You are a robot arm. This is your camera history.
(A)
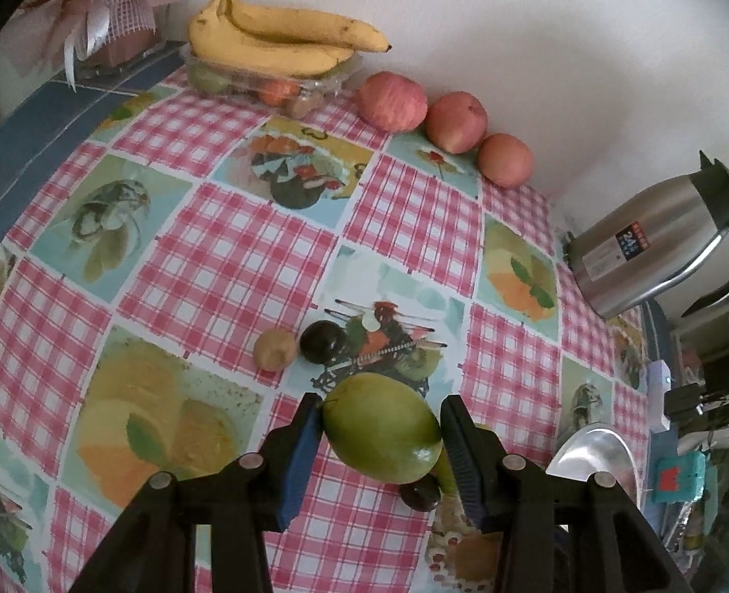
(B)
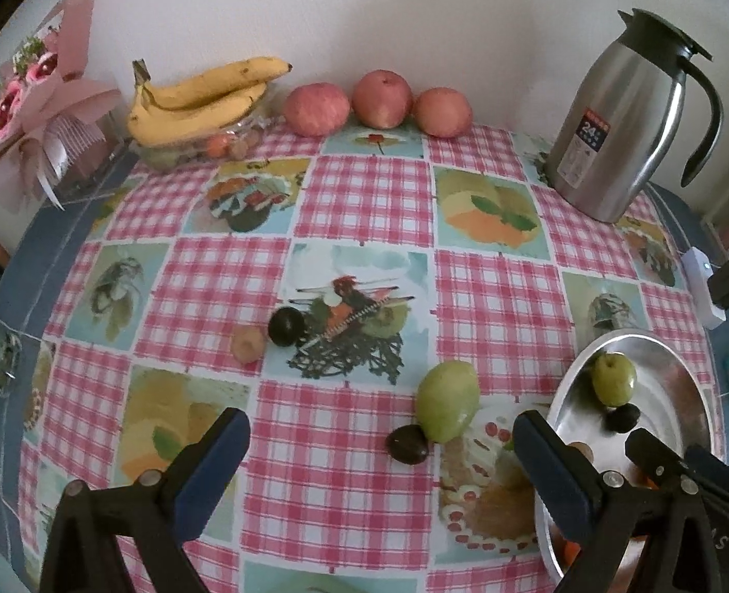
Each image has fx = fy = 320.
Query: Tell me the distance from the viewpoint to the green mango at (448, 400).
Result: Approx. 0.172 metres
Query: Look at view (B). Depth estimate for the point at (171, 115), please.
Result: Approx. 0.300 metres
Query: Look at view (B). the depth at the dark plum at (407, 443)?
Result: Approx. 0.174 metres
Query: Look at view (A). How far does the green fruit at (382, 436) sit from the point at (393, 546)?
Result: Approx. 0.133 metres
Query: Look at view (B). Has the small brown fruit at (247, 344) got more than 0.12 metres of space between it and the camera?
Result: Yes
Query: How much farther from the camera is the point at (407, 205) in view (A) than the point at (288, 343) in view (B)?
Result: 0.067 metres
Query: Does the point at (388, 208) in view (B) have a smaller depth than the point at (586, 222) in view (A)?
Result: Yes
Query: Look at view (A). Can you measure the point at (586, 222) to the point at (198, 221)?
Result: Approx. 0.543 metres
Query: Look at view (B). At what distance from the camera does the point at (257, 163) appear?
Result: Approx. 0.334 metres
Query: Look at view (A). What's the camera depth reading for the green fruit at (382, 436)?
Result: Approx. 0.099 metres
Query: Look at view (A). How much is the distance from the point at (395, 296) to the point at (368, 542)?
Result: Approx. 0.179 metres
